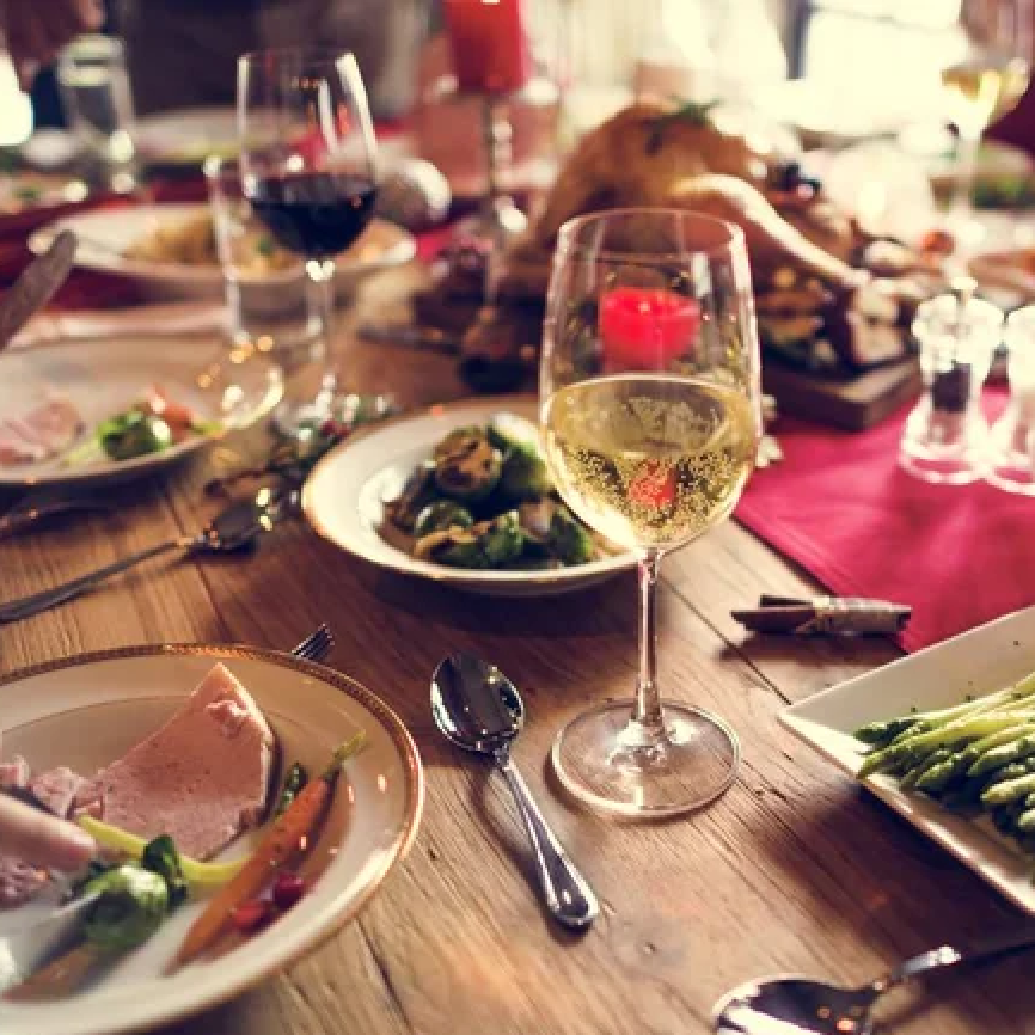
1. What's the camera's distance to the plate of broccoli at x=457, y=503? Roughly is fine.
about 953 mm
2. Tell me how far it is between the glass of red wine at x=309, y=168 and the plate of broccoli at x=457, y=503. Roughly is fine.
about 260 mm
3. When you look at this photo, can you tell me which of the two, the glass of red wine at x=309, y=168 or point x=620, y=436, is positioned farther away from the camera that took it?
the glass of red wine at x=309, y=168
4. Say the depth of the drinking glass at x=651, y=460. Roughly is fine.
about 766 mm
